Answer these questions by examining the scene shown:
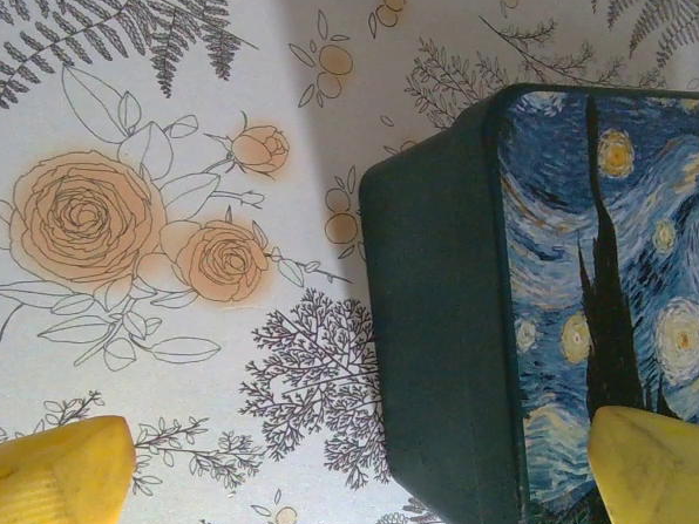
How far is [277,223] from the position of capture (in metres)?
0.16

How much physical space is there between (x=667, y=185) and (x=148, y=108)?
0.499 ft

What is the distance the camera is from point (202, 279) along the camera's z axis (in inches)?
5.79

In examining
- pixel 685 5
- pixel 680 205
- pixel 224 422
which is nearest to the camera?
pixel 680 205

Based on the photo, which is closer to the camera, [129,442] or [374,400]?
[129,442]

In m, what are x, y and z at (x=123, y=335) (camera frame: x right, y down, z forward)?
(-0.068, 0.022, 0.138)

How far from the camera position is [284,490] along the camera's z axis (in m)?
0.15

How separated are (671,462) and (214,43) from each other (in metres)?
0.16

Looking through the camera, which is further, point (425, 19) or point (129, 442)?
point (425, 19)

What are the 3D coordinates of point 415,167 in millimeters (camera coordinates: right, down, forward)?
(19, -27, 130)

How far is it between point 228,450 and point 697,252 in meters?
0.15

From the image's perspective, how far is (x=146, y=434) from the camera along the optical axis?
139mm

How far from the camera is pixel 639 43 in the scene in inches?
9.12

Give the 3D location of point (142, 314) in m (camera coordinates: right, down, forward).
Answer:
(-0.064, 0.016, 0.140)

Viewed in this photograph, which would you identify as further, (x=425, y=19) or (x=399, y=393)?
(x=425, y=19)

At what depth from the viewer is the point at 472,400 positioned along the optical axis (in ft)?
0.38

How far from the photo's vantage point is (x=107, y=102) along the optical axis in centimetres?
13.8

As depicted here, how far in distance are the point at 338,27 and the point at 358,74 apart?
18mm

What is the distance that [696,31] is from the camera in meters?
0.25

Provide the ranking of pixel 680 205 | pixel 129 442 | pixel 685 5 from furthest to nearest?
pixel 685 5 → pixel 680 205 → pixel 129 442

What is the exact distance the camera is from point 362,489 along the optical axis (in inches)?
6.55

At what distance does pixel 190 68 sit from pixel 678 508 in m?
0.16

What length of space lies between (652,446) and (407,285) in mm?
78
